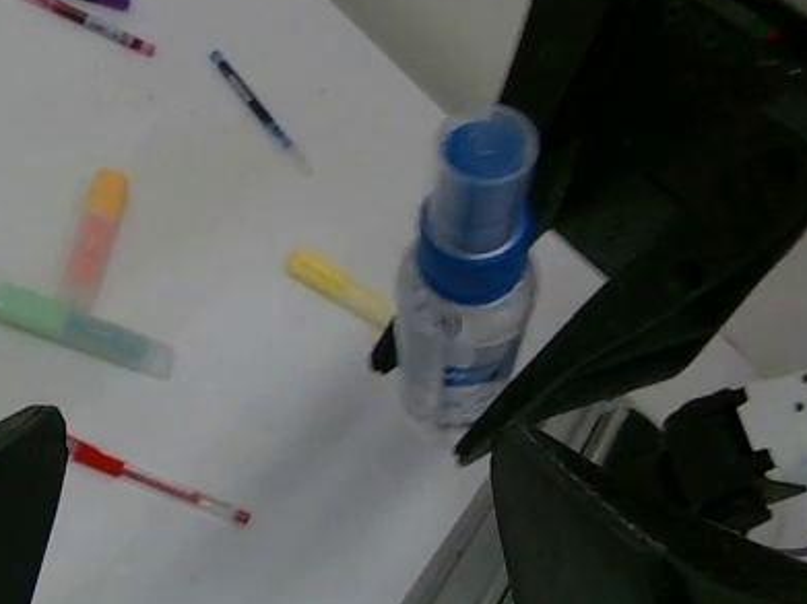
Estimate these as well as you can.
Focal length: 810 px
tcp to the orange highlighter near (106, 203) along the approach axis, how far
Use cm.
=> 34.7
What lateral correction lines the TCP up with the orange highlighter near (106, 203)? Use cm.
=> left: 13.5
